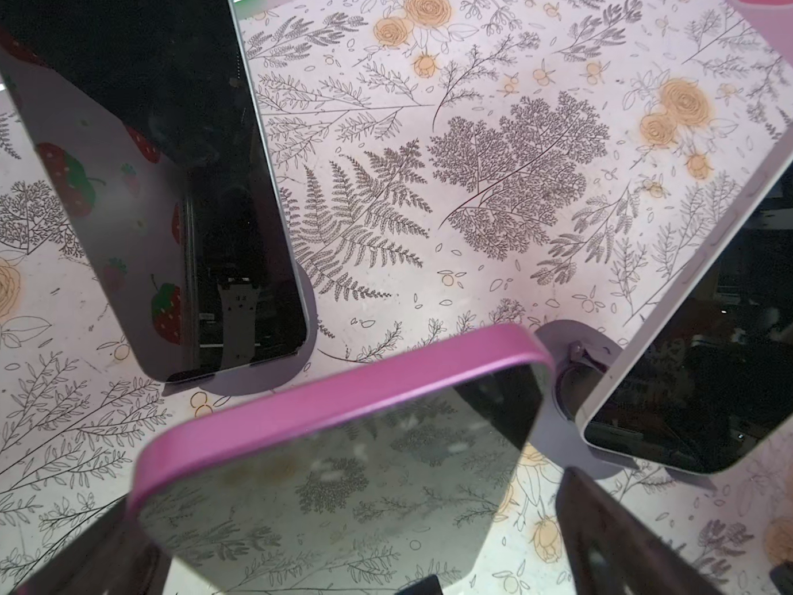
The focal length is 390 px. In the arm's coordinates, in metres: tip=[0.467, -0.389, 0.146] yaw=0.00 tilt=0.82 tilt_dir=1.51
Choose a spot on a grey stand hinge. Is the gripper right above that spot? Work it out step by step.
Grey stand hinge: pixel (572, 371)
Going straight down, the gripper lands at: (350, 449)
Gap right in the picture: about 0.135 m
Gap up in the picture: about 0.039 m
Picture right, in the arm's axes = (cos(yaw), sin(yaw)) = (cos(0.00), sin(0.00)) = (1.000, 0.000)
Picture up, in the arm's axes = (-sin(yaw), cos(yaw)) = (0.000, 1.000)
Move = gap right * picture right + gap up * picture up = 0.135 * (1.000, 0.000) + 0.039 * (0.000, 1.000) = (0.135, 0.039) m
New position = tip + move = (0.467, -0.389) + (0.135, 0.039) = (0.602, -0.350) m
Distance to move = sqrt(0.135^2 + 0.039^2) = 0.141 m
Lined up (within 0.02 m)? 0.141 >= 0.02, so no
